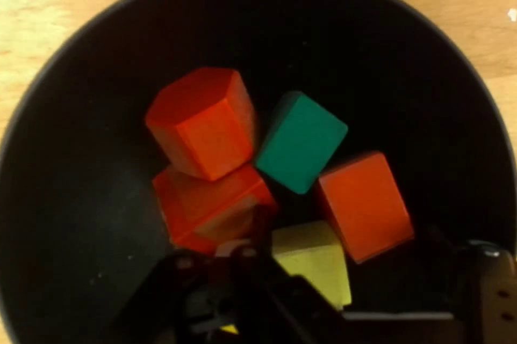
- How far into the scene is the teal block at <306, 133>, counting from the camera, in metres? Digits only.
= 0.151
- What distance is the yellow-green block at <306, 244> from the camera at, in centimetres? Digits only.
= 15.6
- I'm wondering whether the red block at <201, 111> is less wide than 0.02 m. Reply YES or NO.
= NO
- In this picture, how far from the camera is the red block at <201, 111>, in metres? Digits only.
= 0.137
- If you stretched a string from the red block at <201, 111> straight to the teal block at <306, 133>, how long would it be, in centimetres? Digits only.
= 4.0
